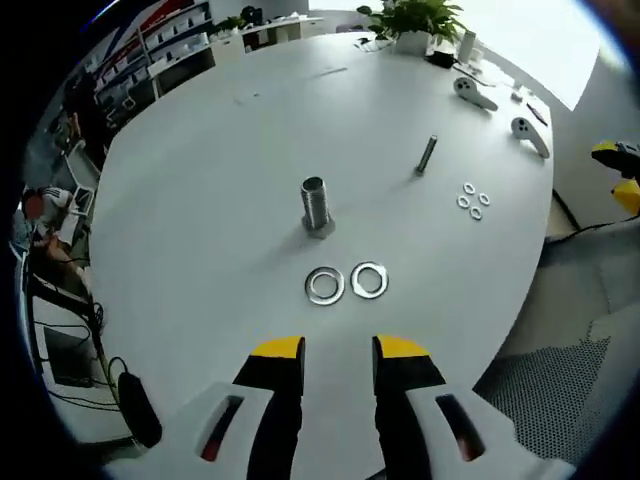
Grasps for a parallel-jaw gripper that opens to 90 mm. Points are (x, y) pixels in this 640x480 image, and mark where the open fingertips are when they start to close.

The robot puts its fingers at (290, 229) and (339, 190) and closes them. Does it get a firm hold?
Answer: Yes

